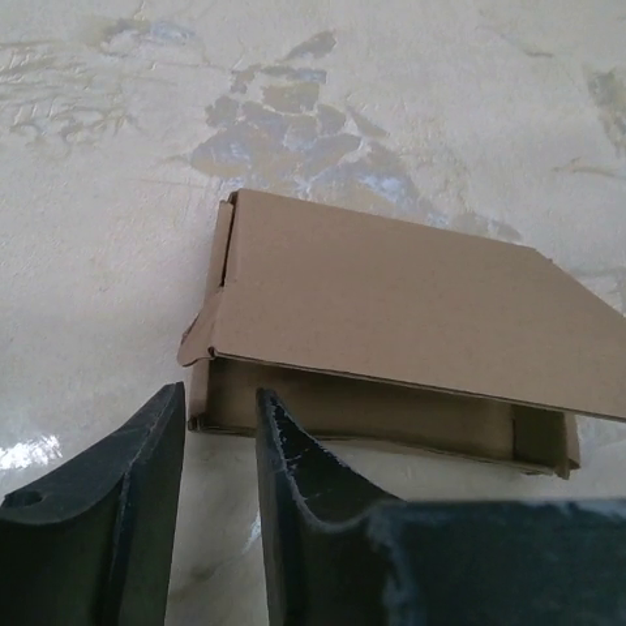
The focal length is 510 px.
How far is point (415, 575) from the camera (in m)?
0.031
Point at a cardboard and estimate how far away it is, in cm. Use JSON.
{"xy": [401, 333], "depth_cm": 11.9}
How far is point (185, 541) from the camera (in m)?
0.168
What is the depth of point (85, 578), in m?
0.056
